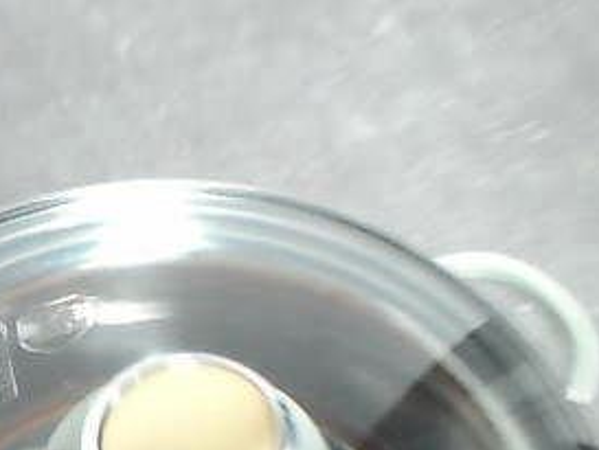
> Find the real distance, not the image one, between the point at (75, 325) and the point at (123, 203).
A) 140 mm
B) 23 mm
C) 41 mm
D) 76 mm
C
> Please determine how far apart the point at (385, 178) and the point at (310, 260) are.
A) 211 mm
B) 101 mm
C) 440 mm
A
> What's the distance from my viewpoint to the point at (75, 325)?
A) 312 mm
B) 199 mm
A
> Which is at a greater distance from the camera, the point at (132, 332) or the point at (385, 178)?
A) the point at (132, 332)
B) the point at (385, 178)
B
> Camera-to-point at (123, 203) range?
A) 118 mm
B) 312 mm
C) 192 mm
D) 508 mm
B
> Depth reading at the point at (499, 323)?
A) 305 mm
B) 213 mm
A
> If you measured from the camera, how much farther would the point at (251, 148) be than the point at (310, 260)?
A) 206 mm
B) 43 mm
C) 20 mm
D) 94 mm
A
> Work out how far the point at (251, 148) is from the point at (499, 323).
A) 76 mm
B) 249 mm
C) 138 mm
D) 42 mm
B
